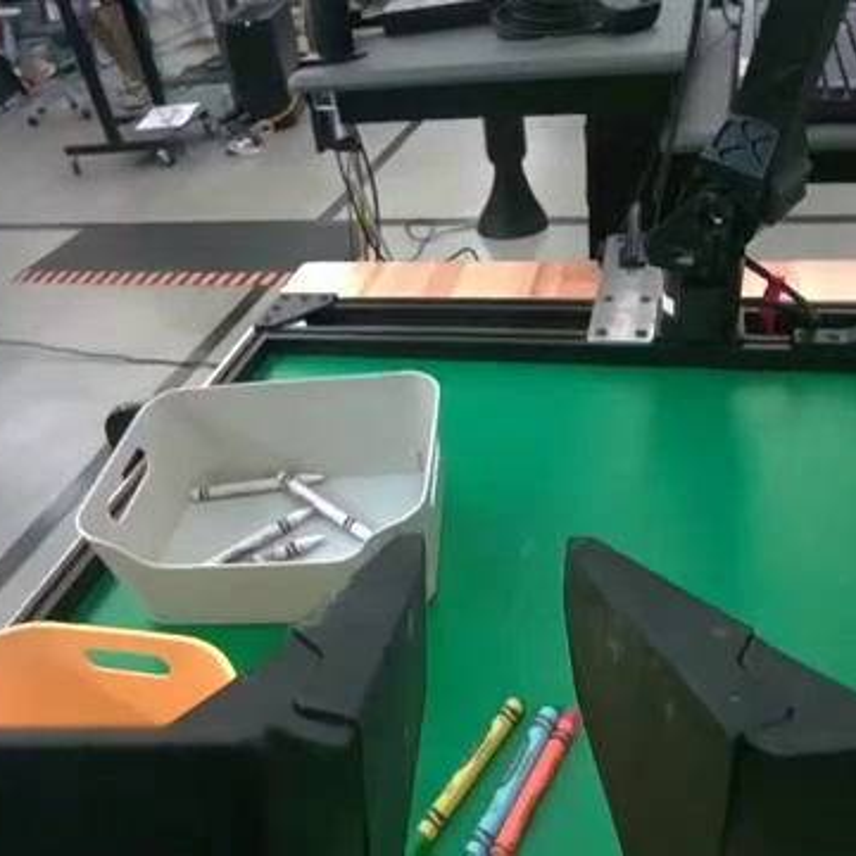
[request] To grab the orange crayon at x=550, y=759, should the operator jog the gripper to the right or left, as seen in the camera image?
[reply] right
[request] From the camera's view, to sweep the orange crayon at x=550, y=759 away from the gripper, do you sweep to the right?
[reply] yes
